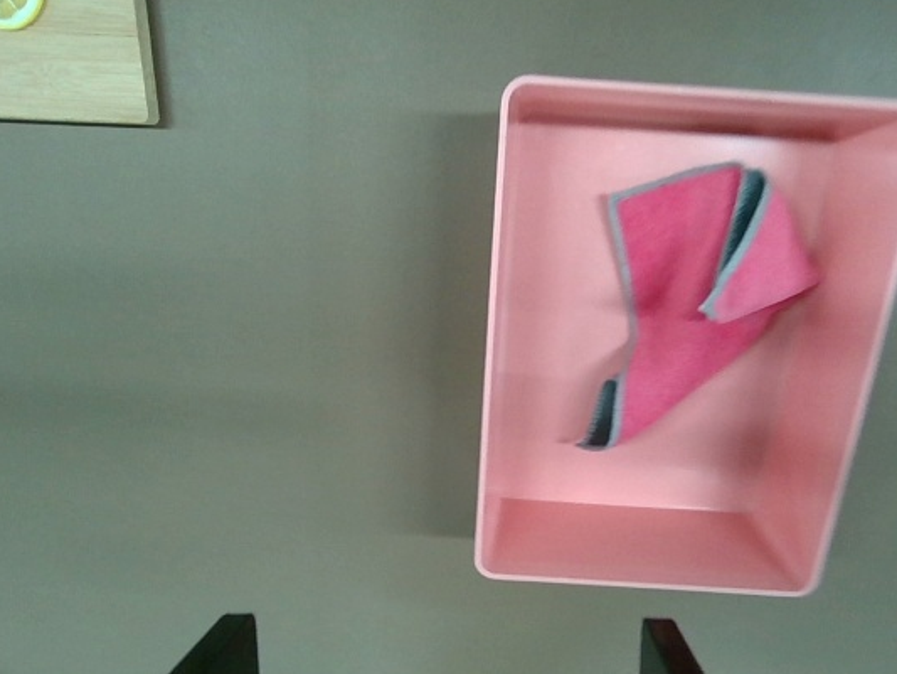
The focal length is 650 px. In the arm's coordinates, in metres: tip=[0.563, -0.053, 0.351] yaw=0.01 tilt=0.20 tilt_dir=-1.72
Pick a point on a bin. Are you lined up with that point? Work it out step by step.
Bin: pixel (493, 326)
Going straight down, the gripper lands at: (490, 365)
Error right in the image ≈ 0.002 m
Error up in the image ≈ 0.025 m
Image right, in the arm's axes = (cos(yaw), sin(yaw)) = (cos(0.01), sin(0.01)) = (1.000, 0.010)
Image up, in the arm's axes = (-sin(yaw), cos(yaw)) = (-0.010, 1.000)
Move = error right · image right + error up · image up = 0.002 · (1.000, 0.010) + 0.025 · (-0.010, 1.000) = (0.002, 0.025) m
New position = tip + move = (0.563, -0.053) + (0.002, 0.025) = (0.565, -0.028) m
Length of the move = √(0.002² + 0.025²) = 0.025 m
Lined up (within 0.02 m)? 0.025 ≥ 0.02, so no
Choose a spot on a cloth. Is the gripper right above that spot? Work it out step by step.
Cloth: pixel (697, 310)
Going straight down, the gripper lands at: (490, 365)
Error right in the image ≈ 0.153 m
Error up in the image ≈ 0.015 m
Image right, in the arm's axes = (cos(yaw), sin(yaw)) = (cos(0.01), sin(0.01)) = (1.000, 0.010)
Image up, in the arm's axes = (-sin(yaw), cos(yaw)) = (-0.010, 1.000)
Move = error right · image right + error up · image up = 0.153 · (1.000, 0.010) + 0.015 · (-0.010, 1.000) = (0.153, 0.017) m
New position = tip + move = (0.563, -0.053) + (0.153, 0.017) = (0.716, -0.036) m
Length of the move = √(0.153² + 0.017²) = 0.154 m
Lined up (within 0.02 m)? 0.154 ≥ 0.02, so no
